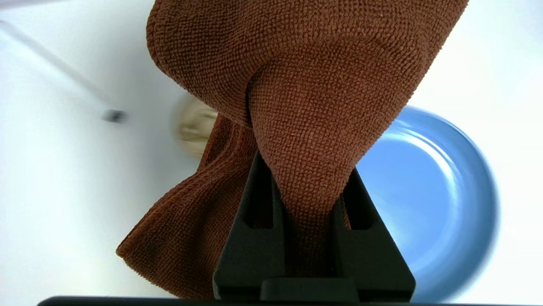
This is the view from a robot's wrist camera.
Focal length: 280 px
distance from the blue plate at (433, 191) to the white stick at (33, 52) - 44.3 cm
